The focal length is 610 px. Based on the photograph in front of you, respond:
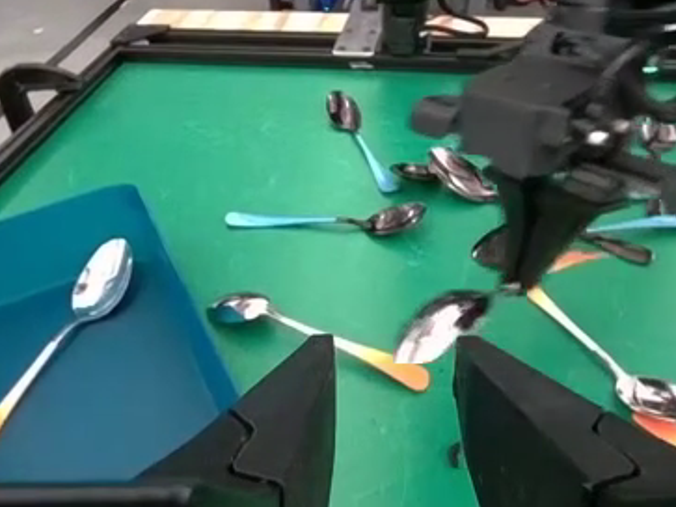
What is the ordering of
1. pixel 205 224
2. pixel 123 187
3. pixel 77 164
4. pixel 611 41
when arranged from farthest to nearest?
1. pixel 77 164
2. pixel 205 224
3. pixel 123 187
4. pixel 611 41

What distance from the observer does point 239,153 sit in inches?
23.73

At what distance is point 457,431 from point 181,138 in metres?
0.42

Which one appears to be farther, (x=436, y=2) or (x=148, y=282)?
(x=436, y=2)

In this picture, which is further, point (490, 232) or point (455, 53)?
point (455, 53)

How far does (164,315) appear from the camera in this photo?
437 mm

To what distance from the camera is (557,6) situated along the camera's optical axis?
295 mm

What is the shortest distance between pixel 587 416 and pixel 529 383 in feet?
0.04

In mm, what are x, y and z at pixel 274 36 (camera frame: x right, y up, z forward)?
(-83, 285, 793)

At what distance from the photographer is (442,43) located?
735 millimetres

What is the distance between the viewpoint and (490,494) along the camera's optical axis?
0.09 meters

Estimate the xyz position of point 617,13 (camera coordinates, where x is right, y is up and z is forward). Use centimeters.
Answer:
(12.7, 10.9, 27.4)

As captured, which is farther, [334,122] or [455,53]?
[455,53]

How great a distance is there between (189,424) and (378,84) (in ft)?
1.53

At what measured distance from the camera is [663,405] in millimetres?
348

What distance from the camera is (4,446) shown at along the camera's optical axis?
360mm

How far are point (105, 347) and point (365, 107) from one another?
0.38 m

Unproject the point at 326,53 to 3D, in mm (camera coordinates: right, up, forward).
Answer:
(-14, 245, 741)

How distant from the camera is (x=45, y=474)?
0.34 meters

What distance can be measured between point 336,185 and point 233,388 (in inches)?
10.59

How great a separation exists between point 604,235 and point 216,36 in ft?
1.84

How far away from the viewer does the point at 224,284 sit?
1.529 feet

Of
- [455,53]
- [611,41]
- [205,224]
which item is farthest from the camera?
[455,53]
